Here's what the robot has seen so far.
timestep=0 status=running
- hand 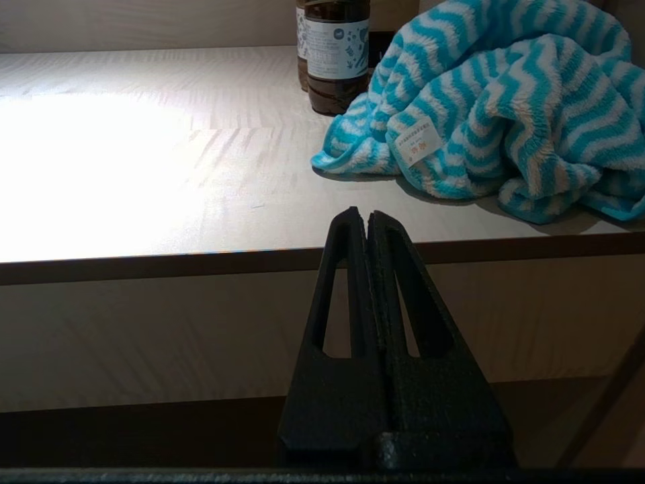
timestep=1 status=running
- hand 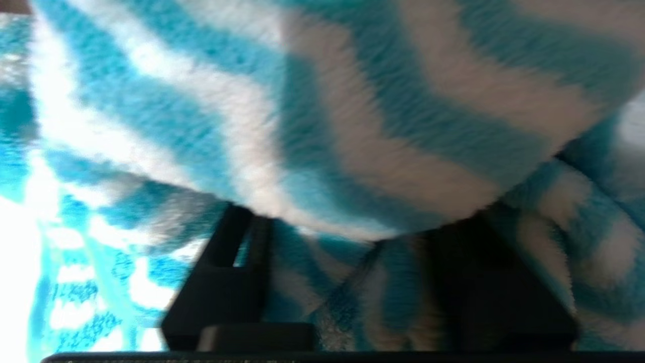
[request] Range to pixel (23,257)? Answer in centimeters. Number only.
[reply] 14.1
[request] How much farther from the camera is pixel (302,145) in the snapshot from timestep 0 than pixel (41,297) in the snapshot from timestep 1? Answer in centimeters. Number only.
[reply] 27.1
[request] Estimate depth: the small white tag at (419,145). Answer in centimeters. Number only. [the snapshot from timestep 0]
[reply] 30.8
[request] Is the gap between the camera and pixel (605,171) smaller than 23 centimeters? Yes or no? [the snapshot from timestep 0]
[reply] No.
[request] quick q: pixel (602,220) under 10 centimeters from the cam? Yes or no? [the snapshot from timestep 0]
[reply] No.
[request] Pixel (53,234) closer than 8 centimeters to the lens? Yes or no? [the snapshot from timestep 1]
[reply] No.
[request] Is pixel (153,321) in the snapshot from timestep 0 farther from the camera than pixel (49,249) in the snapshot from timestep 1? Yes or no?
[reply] Yes.
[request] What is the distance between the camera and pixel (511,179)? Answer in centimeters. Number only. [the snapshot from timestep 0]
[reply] 30.0
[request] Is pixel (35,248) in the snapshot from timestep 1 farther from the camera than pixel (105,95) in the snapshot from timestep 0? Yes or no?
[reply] No.
